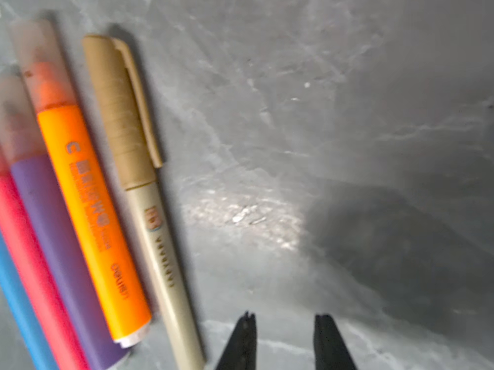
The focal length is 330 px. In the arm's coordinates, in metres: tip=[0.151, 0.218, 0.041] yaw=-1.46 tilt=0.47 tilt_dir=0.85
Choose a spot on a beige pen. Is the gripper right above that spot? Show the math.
Beige pen: at (156, 226)
Going straight down, the gripper lands at: (307, 273)
Gap right in the picture ≈ -0.059 m
Gap up in the picture ≈ 0.015 m
Picture right, in the arm's axes = (cos(yaw), sin(yaw)) = (cos(-1.46), sin(-1.46)) = (0.111, -0.994)
Picture up, in the arm's axes = (-sin(yaw), cos(yaw)) = (0.994, 0.111)
Move = gap right · picture right + gap up · picture up = -0.059 · (0.111, -0.994) + 0.015 · (0.994, 0.111) = (0.008, 0.060) m
New position = tip + move = (0.151, 0.218) + (0.008, 0.060) = (0.159, 0.278) m
Distance to move = √(0.008² + 0.060²) = 0.061 m
Lined up (within 0.02 m)? 0.061 ≥ 0.02, so no
